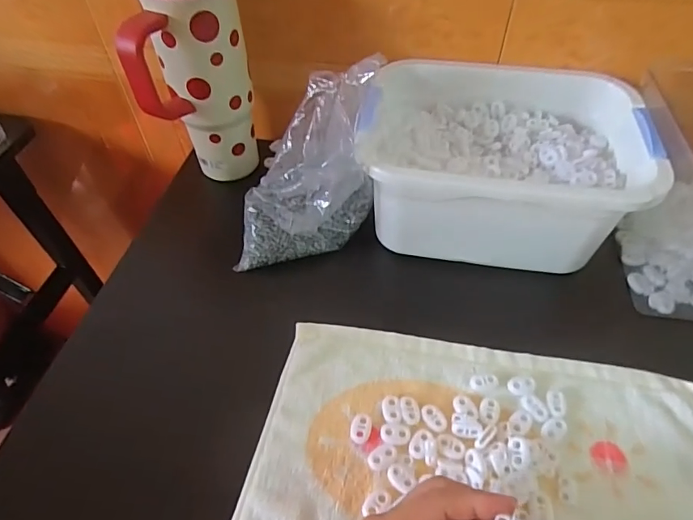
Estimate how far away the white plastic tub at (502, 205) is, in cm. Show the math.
Edge pixels: (368, 168), (673, 168)
Physical span: about 30.1 cm
Span in the image = 673 - 368 = 305 px
Focal length: about 450 px
Depth = focal length * physical span / span in the image = 450 * 30.1 / 305 = 44.4 cm
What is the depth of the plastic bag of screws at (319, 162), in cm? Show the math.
Edge pixels: (379, 54), (235, 271)
Physical span: about 24.6 cm
Span in the image = sqrt((379 - 235)^2 + (271 - 54)^2) = 260 px
Depth = focal length * physical span / span in the image = 450 * 24.6 / 260 = 42.6 cm
